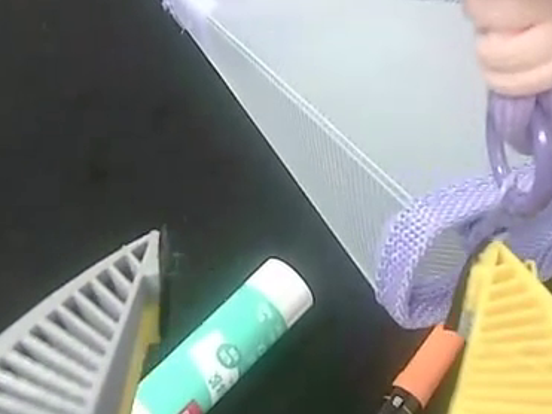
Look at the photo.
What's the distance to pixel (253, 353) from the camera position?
8.1 in
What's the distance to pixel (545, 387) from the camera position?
3.5 in
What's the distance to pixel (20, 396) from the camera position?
3.4 in
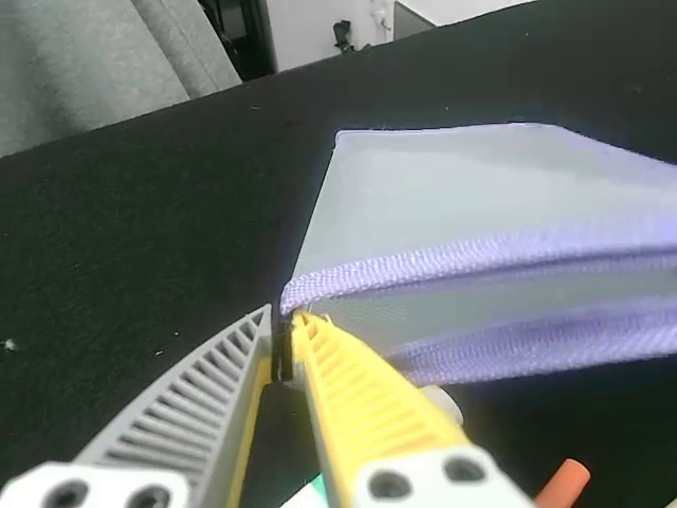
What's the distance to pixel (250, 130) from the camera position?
15.1 in
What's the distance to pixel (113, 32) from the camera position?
22.1 in
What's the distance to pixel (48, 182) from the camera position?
14.4 in
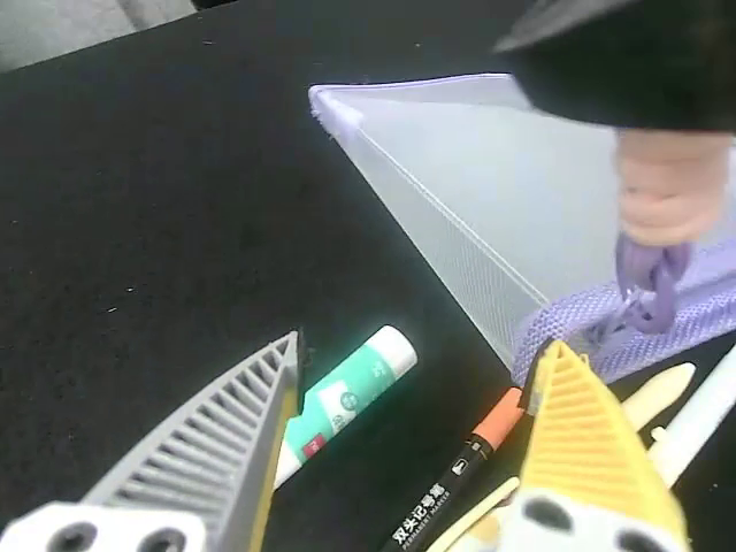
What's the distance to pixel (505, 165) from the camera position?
11.4 in
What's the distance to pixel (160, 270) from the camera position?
10.5 in
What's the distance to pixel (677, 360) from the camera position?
8.4 in
